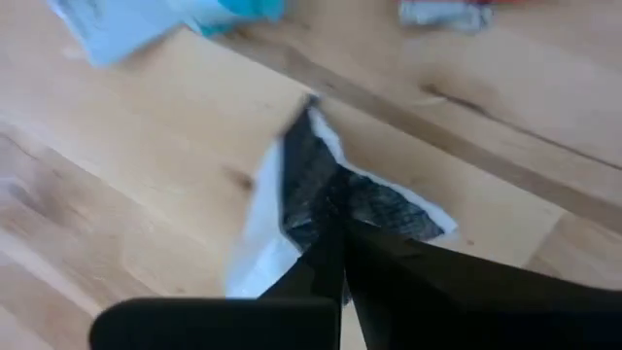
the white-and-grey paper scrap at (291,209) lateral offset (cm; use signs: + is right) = -2
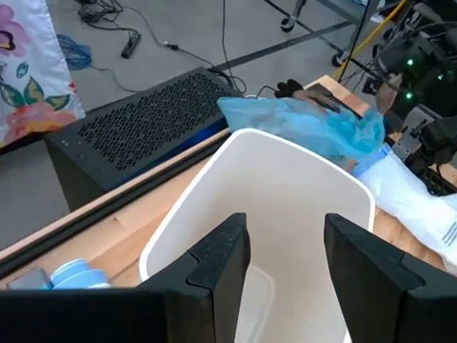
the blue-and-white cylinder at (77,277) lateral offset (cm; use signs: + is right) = -27
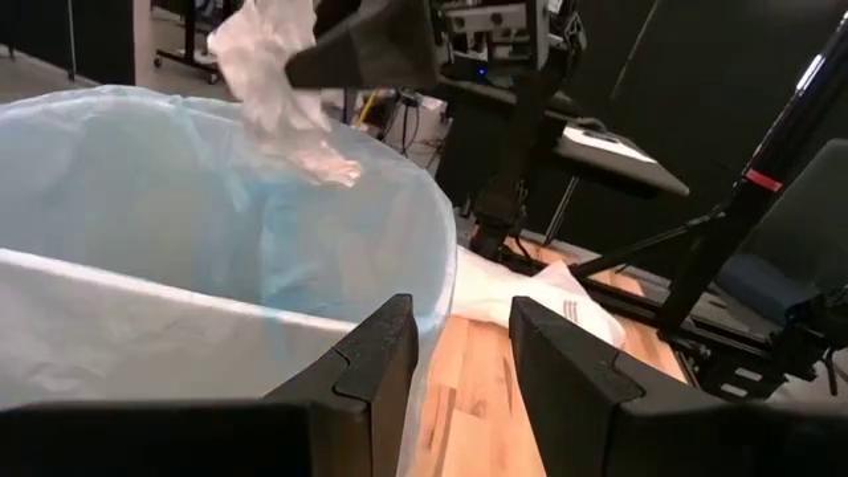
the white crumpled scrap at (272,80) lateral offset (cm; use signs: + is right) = -9
